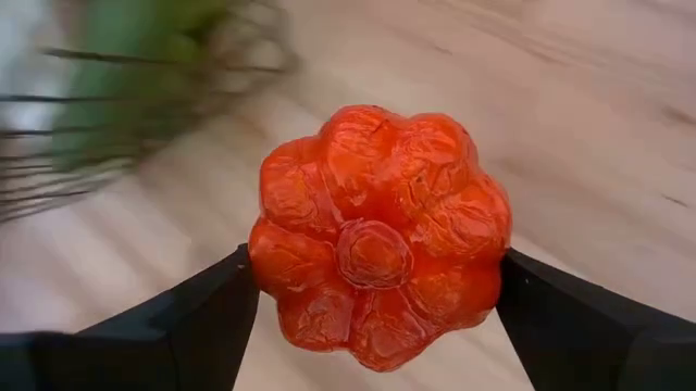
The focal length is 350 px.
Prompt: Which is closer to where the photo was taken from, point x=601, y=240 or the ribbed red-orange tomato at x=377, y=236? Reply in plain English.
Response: Between the ribbed red-orange tomato at x=377, y=236 and point x=601, y=240, the nearer to the camera turns out to be the ribbed red-orange tomato at x=377, y=236.

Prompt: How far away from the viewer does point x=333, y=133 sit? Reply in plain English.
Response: In this image, the depth of point x=333, y=133 is roughly 90 millimetres.

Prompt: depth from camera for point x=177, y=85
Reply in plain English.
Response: From where the picture was taken, point x=177, y=85 is about 208 millimetres away.

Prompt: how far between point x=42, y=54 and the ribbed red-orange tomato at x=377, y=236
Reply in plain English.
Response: The ribbed red-orange tomato at x=377, y=236 lies at a distance from point x=42, y=54 of about 226 millimetres.

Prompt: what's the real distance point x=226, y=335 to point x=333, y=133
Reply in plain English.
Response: Measured point to point, point x=226, y=335 and point x=333, y=133 are 54 millimetres apart.

